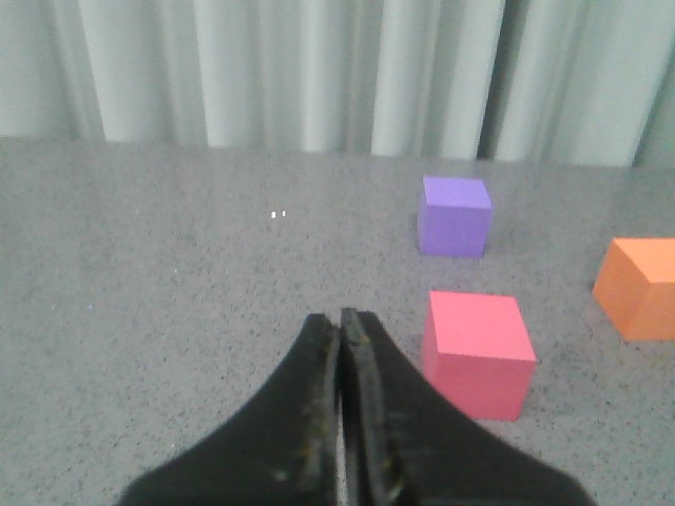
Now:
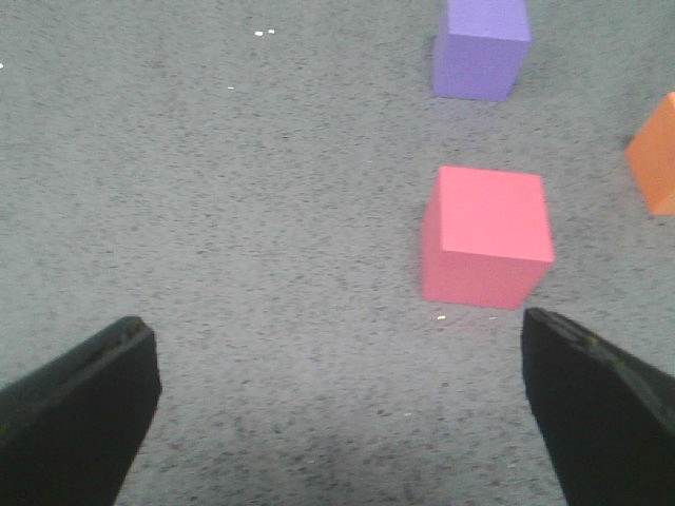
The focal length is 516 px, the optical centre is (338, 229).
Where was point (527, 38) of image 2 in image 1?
[490, 207]
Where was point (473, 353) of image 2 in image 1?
hidden
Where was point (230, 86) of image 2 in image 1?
[249, 251]
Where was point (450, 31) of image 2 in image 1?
[428, 203]
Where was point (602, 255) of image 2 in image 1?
[589, 374]
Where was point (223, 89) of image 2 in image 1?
[243, 252]
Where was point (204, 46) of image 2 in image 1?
[228, 224]
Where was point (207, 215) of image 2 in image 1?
[228, 347]
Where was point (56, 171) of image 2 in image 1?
[96, 316]
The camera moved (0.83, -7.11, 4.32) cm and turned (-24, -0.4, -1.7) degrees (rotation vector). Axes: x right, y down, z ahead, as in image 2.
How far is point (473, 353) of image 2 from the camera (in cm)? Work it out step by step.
Same point in image 1: hidden, so can't triangulate
Depth ~ 30.8 cm
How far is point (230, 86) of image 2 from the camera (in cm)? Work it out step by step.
Same point in image 1: (249, 251)
Lens distortion: small
Corrected for the turn = (249, 251) rotated by (24, 0.4, 1.7) degrees = (249, 22)
Disparity in y = 22 - 86 = -64 px
Pixels from centre = 22 - 229 = -207 px
Depth = (focal length * move down - pixels from centre * move ahead) / disparity = (516 * (-7.11) - (-207) * 4.32) / (-64) = (-3668.76 - (-894.24)) / (-64) = -2774.52 / (-64) = 43.4 cm
